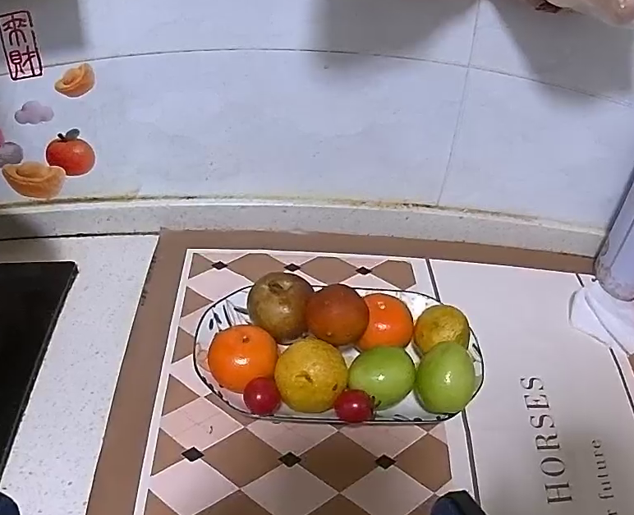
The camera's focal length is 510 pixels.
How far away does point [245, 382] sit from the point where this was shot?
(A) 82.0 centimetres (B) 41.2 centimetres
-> (B) 41.2 centimetres
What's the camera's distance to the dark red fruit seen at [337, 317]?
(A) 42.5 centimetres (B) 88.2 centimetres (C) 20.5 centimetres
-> (A) 42.5 centimetres
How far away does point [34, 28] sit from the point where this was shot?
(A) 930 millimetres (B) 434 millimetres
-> (B) 434 millimetres
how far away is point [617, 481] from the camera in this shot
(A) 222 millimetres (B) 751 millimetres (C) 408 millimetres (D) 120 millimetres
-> (C) 408 millimetres
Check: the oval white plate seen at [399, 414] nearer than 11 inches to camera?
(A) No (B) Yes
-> (A) No
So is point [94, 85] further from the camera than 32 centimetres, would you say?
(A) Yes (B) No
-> (A) Yes
